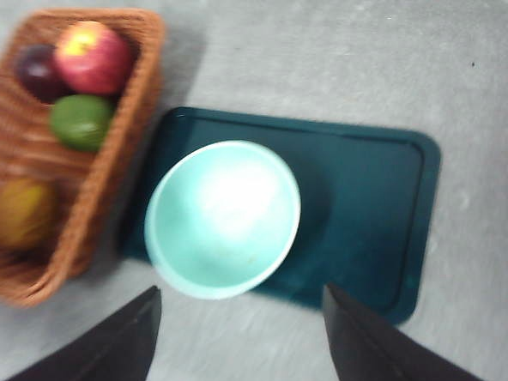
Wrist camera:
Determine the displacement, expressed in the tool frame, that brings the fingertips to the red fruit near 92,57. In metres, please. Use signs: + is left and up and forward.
[+0.141, +0.069, +0.292]

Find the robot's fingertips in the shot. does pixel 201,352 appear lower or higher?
lower

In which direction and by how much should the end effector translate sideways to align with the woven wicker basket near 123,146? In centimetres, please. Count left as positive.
+11.1

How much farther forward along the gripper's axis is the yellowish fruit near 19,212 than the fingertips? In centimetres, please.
22.4

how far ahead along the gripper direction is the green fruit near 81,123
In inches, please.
10.4

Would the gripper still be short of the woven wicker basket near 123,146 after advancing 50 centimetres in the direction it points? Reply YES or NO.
NO

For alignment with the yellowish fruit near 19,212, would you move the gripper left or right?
left

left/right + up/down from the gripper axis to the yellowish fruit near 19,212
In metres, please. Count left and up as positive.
[+0.201, -0.062]

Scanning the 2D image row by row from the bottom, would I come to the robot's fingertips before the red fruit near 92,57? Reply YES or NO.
YES

